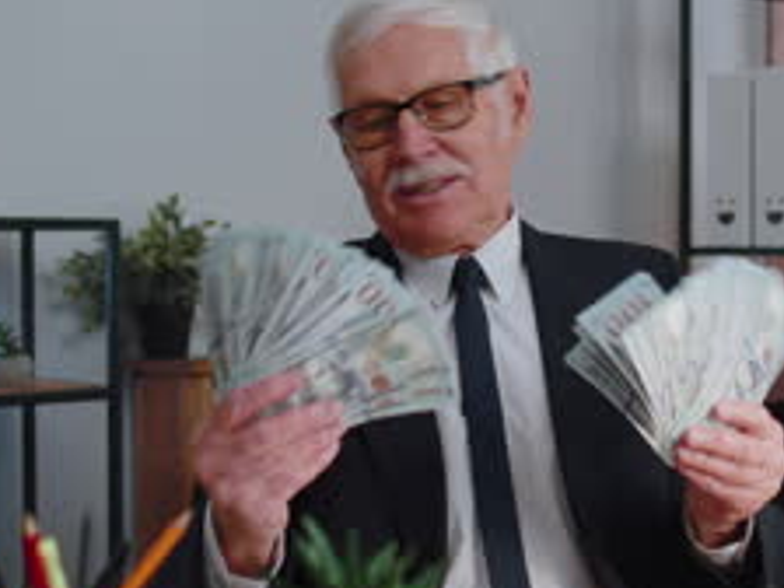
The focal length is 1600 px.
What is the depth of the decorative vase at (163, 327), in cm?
326.4
